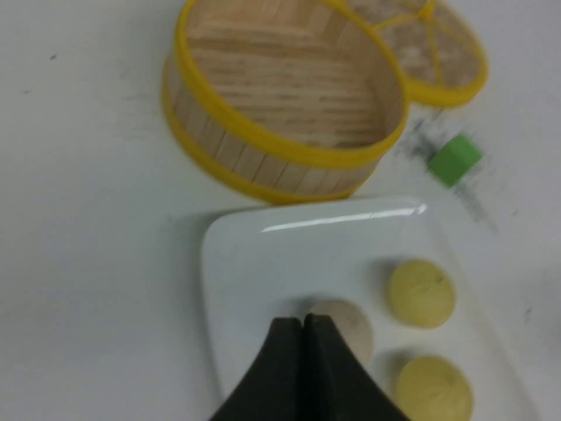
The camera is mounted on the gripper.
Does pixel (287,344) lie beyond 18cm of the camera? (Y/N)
N

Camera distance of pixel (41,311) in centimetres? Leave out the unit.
32.7

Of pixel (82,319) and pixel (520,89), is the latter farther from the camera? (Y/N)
Y

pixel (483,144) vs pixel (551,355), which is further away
pixel (483,144)

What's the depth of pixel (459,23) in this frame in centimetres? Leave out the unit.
70.7

